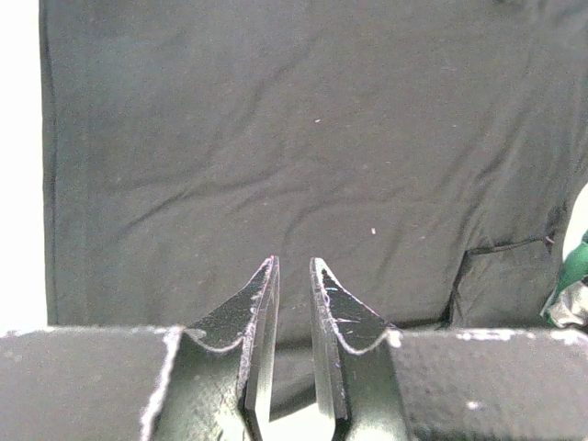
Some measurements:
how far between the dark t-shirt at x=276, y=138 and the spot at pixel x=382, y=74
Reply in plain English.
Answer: Just about 12.9 centimeters.
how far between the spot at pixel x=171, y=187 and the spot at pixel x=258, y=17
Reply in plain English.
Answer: Just about 15.6 centimeters.
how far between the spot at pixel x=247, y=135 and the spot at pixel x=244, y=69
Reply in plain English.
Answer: Just about 5.3 centimeters.
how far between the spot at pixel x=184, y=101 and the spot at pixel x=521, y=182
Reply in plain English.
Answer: Just about 43.7 centimeters.
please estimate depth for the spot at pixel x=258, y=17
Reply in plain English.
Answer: I'd say 29.1 centimeters.
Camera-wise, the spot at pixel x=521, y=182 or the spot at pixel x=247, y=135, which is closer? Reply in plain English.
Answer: The spot at pixel x=247, y=135 is the nearer one.
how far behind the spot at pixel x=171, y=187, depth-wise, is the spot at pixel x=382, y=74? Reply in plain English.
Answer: 6.0 centimeters more distance.
